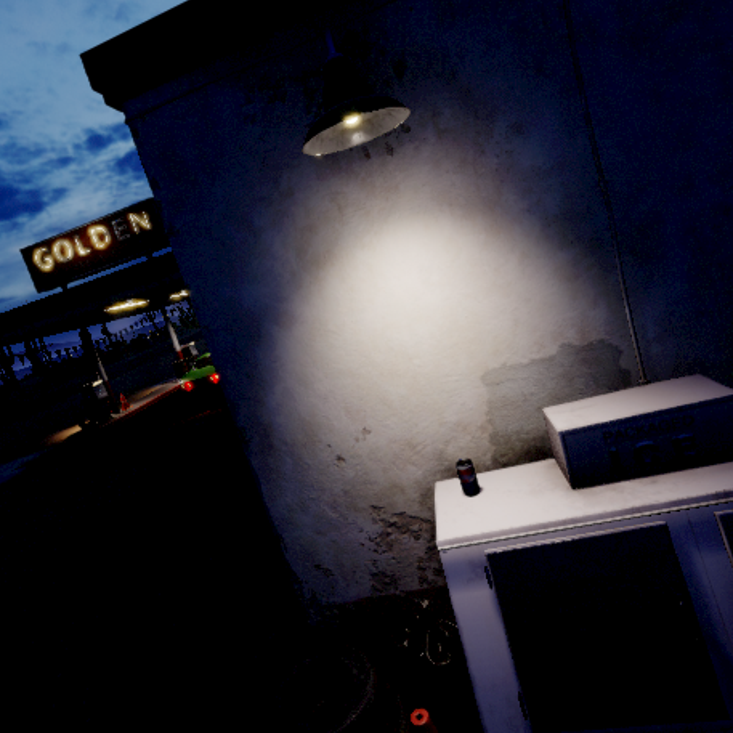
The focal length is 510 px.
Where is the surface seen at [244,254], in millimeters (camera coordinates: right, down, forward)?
(-681, -621, 2798)

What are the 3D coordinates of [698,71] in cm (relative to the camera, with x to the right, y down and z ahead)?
(144, -129, 240)

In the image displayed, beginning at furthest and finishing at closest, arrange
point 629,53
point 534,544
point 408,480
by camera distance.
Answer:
1. point 408,480
2. point 629,53
3. point 534,544

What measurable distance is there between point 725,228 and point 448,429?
1593 millimetres

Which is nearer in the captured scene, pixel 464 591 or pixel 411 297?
pixel 464 591

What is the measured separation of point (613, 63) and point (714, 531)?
2.05 metres

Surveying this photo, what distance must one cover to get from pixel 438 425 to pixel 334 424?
0.59 meters

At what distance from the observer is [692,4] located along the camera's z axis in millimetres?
2346

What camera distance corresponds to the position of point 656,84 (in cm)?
243

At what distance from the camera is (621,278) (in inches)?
103

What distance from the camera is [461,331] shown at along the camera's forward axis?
2765 millimetres

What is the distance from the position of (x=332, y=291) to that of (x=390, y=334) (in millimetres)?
392

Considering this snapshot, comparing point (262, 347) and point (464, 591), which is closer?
point (464, 591)

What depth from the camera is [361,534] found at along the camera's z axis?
310 centimetres

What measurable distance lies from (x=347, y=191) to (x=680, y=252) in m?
1.63

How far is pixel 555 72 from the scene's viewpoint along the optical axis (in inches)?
96.6

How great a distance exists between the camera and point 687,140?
2.46 metres

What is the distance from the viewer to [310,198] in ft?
8.83

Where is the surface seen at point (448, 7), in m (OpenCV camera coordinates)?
(0.37, -1.67, 2.44)

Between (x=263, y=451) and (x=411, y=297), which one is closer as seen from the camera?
(x=411, y=297)

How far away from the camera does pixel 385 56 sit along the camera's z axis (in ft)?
8.23

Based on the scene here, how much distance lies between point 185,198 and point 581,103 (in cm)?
203

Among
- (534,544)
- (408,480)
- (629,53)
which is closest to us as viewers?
(534,544)
